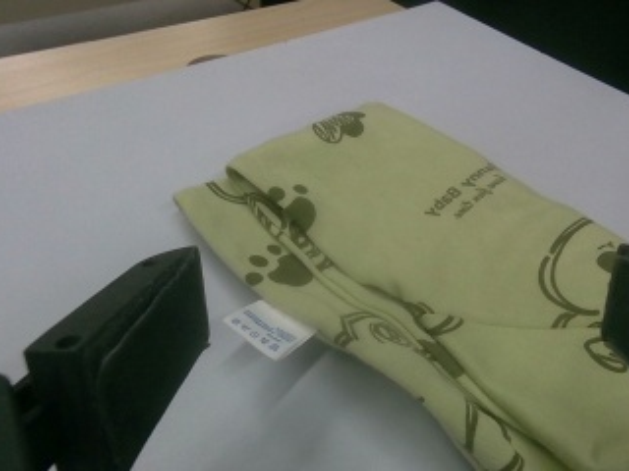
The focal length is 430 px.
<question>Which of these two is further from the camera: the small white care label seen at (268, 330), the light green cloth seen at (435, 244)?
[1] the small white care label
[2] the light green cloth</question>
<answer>2</answer>
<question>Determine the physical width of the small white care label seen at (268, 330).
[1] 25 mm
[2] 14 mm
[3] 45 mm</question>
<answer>1</answer>
